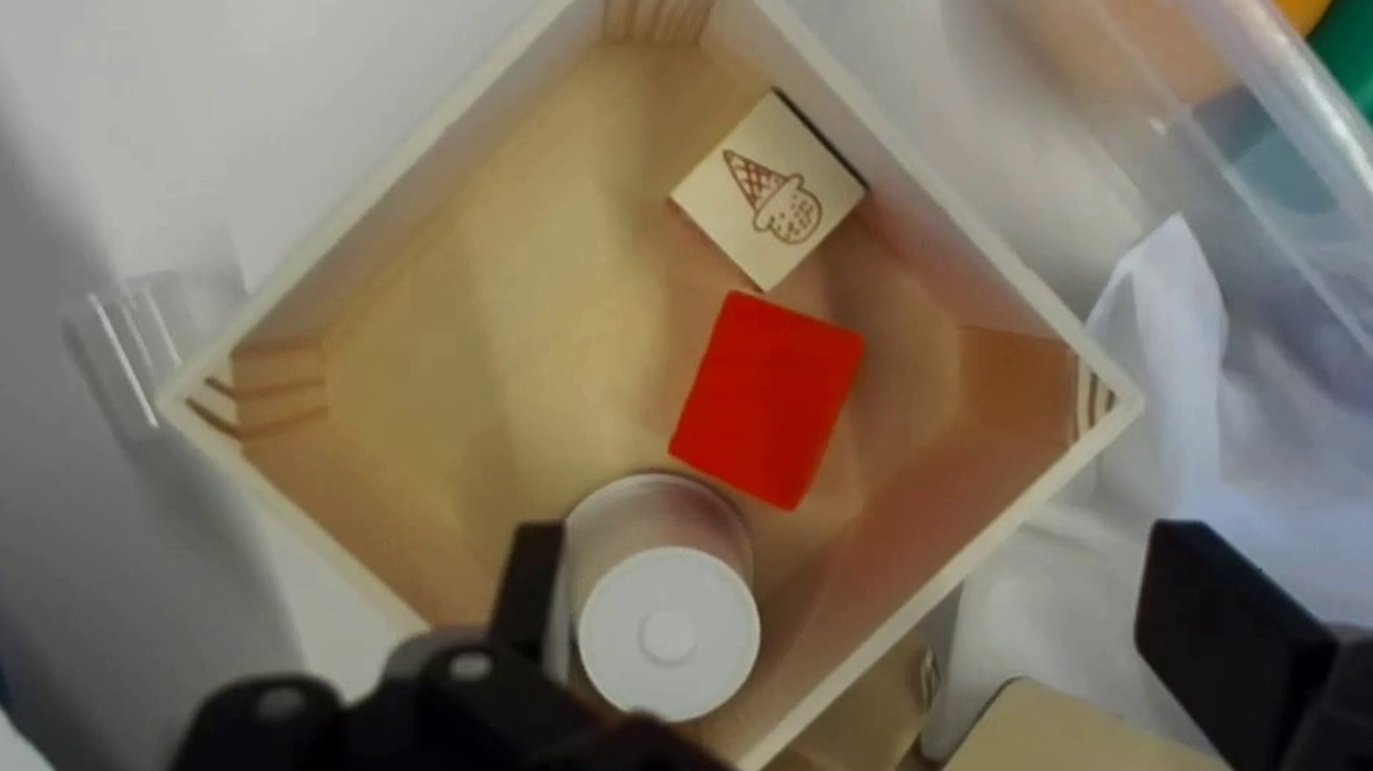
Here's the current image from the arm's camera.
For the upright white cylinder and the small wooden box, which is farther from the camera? the small wooden box
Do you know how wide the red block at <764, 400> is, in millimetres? ~32 mm
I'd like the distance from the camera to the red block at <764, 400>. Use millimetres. ~232 mm
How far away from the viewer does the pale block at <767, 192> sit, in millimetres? ~225 mm
